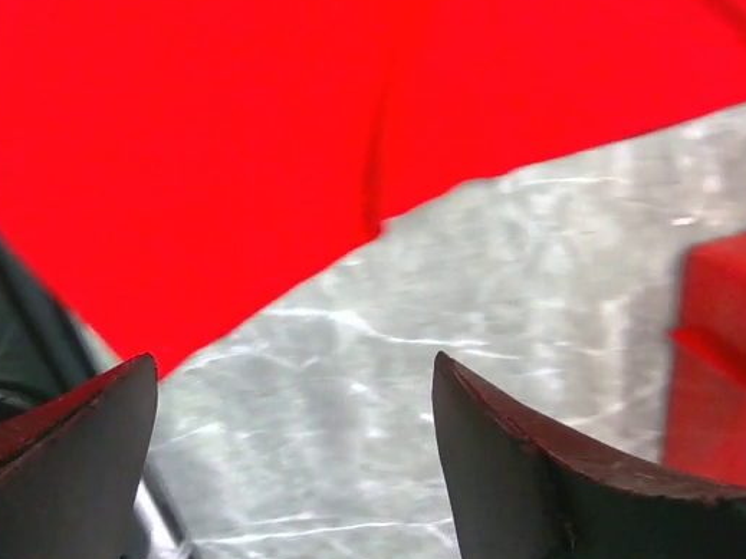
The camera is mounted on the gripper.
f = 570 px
Q: Quick check: fingertips to the red cloth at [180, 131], along the approach axis, how far?
[A] 10.3 centimetres
[B] 19.4 centimetres
[C] 5.5 centimetres
A: [A] 10.3 centimetres
Q: Lateral shift needed to align the end effector with the red cloth?
[A] 4.5 centimetres left
[B] 4.5 centimetres right
A: [A] 4.5 centimetres left
